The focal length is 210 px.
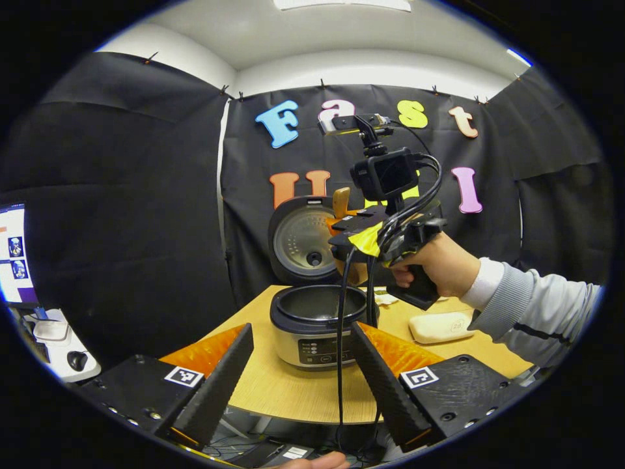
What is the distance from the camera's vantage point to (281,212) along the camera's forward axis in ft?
1.435

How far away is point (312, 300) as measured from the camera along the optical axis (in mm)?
487

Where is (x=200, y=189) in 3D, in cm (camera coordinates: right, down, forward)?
(-53.1, -24.3, 87.0)

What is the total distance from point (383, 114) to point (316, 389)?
1268 millimetres

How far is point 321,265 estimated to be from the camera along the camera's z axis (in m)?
0.508

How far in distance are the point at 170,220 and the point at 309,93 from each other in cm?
107.0

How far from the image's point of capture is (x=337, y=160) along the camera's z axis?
3.148 ft

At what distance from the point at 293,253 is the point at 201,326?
0.742 metres

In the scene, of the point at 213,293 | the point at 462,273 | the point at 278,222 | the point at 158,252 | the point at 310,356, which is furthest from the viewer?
the point at 213,293

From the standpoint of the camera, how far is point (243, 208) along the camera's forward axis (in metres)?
0.987

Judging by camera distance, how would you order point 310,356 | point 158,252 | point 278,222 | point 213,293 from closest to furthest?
point 310,356, point 278,222, point 158,252, point 213,293

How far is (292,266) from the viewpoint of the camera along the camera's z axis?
0.497 m

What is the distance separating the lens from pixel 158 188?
66.7 centimetres

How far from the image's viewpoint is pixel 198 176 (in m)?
0.850

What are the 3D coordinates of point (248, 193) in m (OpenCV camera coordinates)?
(-0.321, -0.233, 0.992)

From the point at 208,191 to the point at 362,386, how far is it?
3.392 feet

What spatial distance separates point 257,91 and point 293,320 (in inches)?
56.17

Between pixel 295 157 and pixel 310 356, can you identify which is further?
pixel 295 157

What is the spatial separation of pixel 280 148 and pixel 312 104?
36.1 centimetres

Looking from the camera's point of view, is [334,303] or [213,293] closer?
[334,303]

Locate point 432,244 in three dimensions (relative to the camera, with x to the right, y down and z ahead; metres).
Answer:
(0.124, 0.011, 0.190)

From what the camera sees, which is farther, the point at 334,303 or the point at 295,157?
the point at 295,157

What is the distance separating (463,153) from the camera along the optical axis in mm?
827
